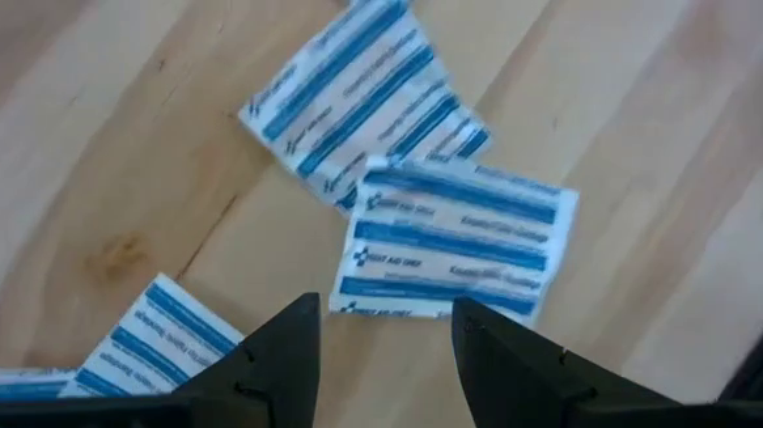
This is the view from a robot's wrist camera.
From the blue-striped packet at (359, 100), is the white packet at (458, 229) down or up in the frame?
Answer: down
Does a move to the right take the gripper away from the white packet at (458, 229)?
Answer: no
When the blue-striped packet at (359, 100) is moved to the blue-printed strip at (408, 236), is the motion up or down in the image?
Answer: down
